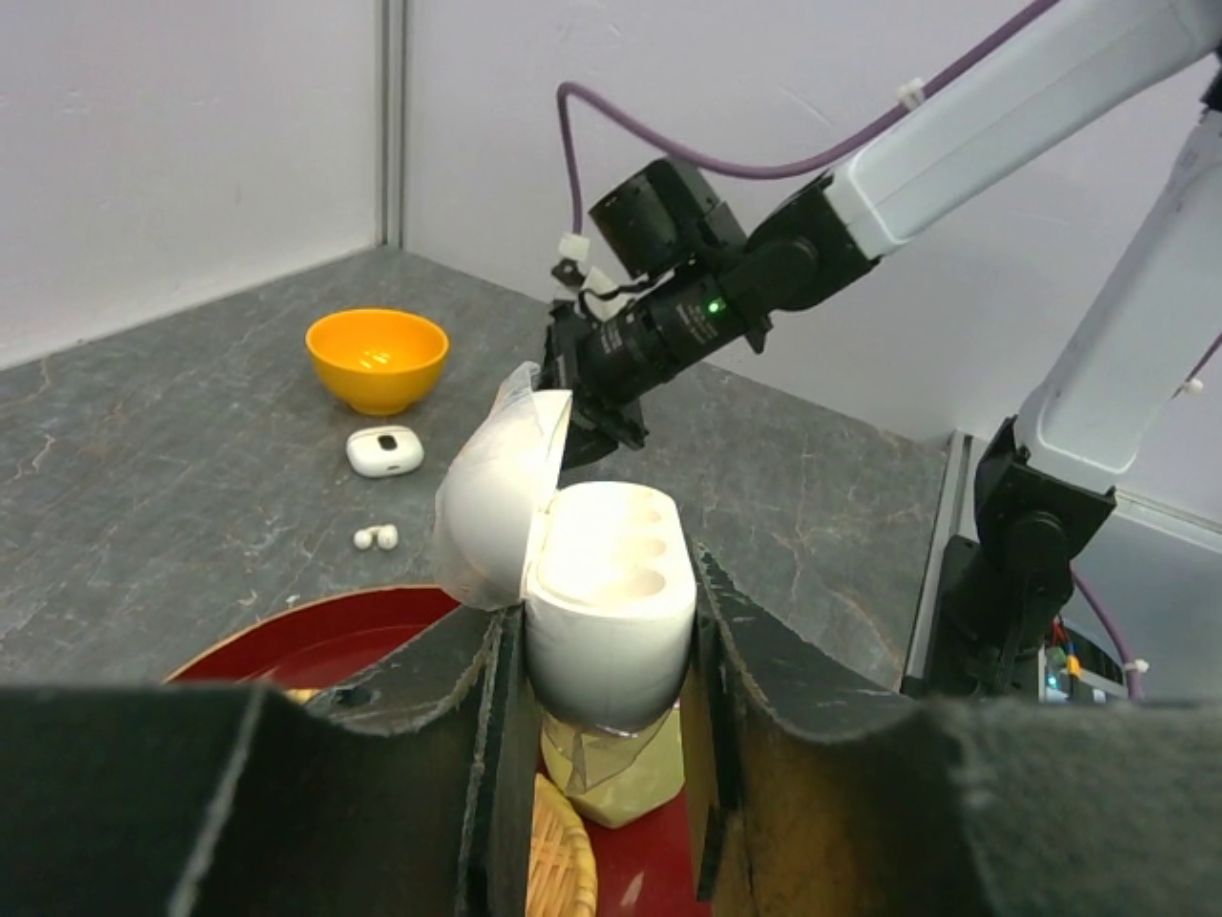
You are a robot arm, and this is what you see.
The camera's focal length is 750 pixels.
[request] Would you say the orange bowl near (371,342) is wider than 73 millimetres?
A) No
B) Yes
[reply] B)
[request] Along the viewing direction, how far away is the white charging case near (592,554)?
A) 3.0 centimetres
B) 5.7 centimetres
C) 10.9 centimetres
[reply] C)
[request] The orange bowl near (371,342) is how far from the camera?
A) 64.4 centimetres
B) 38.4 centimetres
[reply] A)
